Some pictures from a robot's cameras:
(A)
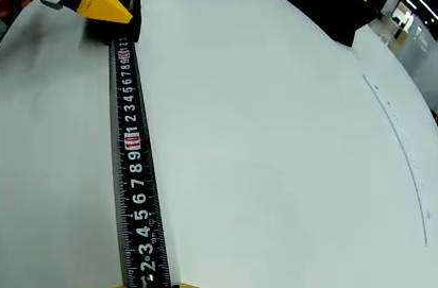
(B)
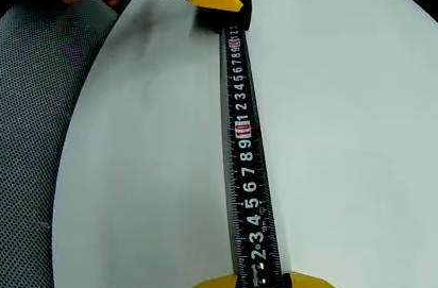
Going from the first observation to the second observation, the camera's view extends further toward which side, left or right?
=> Left
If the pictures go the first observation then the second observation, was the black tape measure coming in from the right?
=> No
